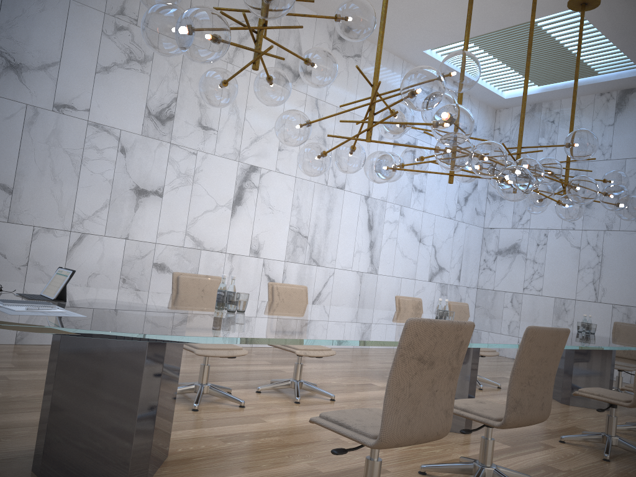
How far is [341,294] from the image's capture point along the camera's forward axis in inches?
346

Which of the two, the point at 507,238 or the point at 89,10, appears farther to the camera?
the point at 507,238

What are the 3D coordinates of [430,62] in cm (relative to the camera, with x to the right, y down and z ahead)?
(194, -305, 953)

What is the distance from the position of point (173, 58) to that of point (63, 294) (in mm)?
4830

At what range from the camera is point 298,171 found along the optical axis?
320 inches

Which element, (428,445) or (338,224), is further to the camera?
(338,224)

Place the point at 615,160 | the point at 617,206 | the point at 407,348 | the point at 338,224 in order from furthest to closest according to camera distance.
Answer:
the point at 615,160, the point at 338,224, the point at 617,206, the point at 407,348

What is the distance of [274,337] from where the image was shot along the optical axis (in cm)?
233

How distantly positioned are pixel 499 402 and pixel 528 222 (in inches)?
219

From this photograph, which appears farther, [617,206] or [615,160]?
[615,160]

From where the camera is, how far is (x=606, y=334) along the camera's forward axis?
22.4 ft

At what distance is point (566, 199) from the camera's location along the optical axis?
5.50 metres

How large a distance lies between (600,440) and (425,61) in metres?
6.91

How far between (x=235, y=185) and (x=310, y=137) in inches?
60.2

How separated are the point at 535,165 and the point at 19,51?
5172mm

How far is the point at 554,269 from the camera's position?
398 inches

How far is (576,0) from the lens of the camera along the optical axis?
6.25 metres

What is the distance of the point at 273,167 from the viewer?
784 cm

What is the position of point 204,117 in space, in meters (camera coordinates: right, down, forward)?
(-1.46, -1.56, 7.10)

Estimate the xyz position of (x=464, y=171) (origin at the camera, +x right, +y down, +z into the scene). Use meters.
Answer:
(1.36, -0.62, 5.09)

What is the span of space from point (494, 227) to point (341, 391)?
22.4 feet

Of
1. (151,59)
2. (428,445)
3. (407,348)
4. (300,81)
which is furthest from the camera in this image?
(300,81)

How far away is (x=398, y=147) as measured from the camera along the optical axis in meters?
9.55
